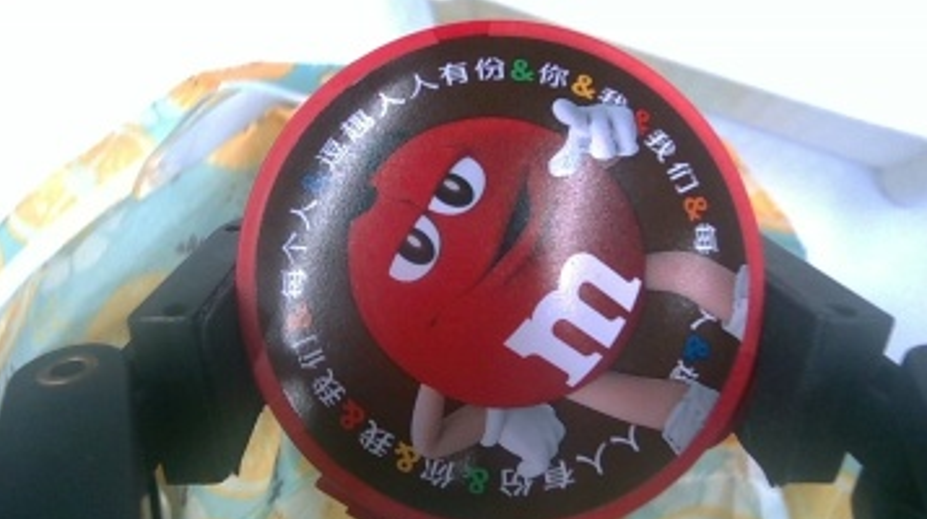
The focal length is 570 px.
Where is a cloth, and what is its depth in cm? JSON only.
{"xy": [99, 232], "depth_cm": 16.1}
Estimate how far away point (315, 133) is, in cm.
8.1
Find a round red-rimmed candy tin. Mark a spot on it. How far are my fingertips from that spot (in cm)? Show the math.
Where the fingertips would meet: pixel (491, 275), depth ≈ 11.2 cm
Round red-rimmed candy tin: pixel (499, 253), depth ≈ 8.3 cm
Ahead = object depth − fingertip depth = 8.3 − 11.2 = -2.9 cm
Right of the fingertips ≈ -0.1 cm
Down from the fingertips ≈ -0.4 cm
Distance = √(ahead² + right² + down²) = √((-2.9)² + (-0.1)² + (-0.4)²) = 2.9 cm
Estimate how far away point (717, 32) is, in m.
0.201
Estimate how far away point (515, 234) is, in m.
0.083
